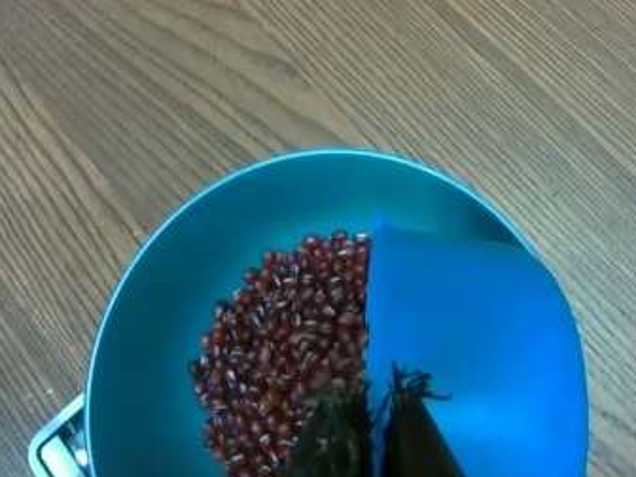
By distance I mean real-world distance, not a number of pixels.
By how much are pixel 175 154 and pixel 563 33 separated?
0.740ft

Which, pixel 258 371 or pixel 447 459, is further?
pixel 258 371

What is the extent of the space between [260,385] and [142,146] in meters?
0.16

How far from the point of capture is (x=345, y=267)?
0.870 ft

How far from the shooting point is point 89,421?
217 millimetres

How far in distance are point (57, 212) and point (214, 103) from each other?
10.2 centimetres

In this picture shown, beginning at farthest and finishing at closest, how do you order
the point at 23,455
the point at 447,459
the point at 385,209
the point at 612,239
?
1. the point at 23,455
2. the point at 612,239
3. the point at 385,209
4. the point at 447,459

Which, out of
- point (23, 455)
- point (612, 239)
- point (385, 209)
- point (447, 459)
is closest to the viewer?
point (447, 459)

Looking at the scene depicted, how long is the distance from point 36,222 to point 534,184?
266mm

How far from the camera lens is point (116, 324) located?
227 mm

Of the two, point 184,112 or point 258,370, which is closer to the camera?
point 258,370

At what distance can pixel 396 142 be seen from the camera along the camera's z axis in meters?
0.33

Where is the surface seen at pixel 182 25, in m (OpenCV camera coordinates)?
(-0.077, -0.123, 0.356)

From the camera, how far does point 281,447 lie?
0.841 feet

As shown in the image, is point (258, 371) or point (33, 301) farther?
point (33, 301)

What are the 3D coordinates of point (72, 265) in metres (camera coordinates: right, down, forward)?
(-0.127, 0.014, 0.338)

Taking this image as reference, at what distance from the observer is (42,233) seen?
344mm

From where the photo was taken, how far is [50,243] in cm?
34.2

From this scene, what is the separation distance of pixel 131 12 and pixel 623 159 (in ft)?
0.95

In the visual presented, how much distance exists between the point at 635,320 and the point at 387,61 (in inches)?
7.44

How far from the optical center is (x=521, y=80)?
1.060ft

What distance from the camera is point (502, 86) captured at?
1.062 feet

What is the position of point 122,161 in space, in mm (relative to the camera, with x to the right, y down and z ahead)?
(-105, -42, 345)
